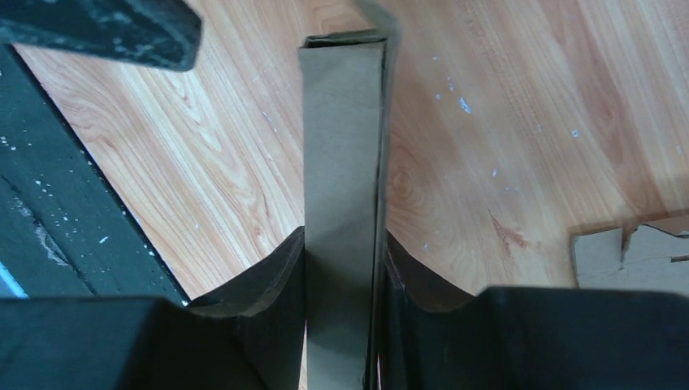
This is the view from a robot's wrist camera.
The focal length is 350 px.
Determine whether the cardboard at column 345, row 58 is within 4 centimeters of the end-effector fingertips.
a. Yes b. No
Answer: b
